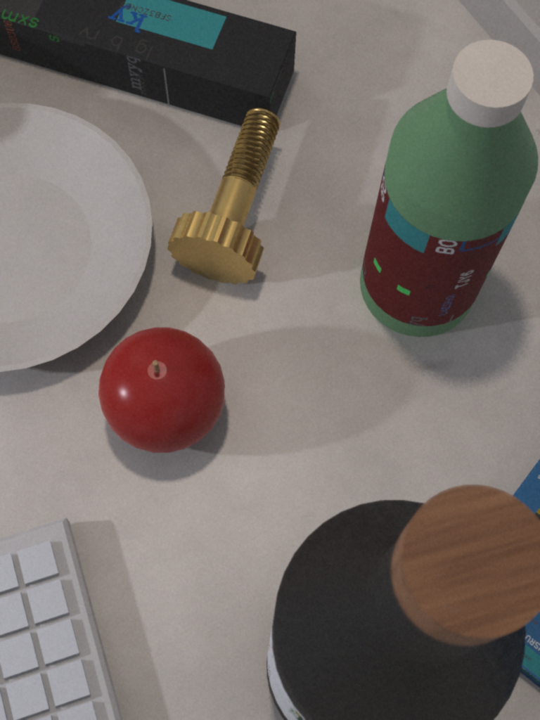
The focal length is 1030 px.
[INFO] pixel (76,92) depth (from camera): 593 mm
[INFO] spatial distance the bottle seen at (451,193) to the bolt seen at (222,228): 136 mm
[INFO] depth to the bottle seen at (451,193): 415 mm
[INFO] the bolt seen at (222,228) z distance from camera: 510 mm
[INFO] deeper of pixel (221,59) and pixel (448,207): Pixel (221,59)
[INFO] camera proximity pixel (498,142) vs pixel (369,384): Pixel (498,142)
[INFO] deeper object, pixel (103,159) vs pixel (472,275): Pixel (103,159)
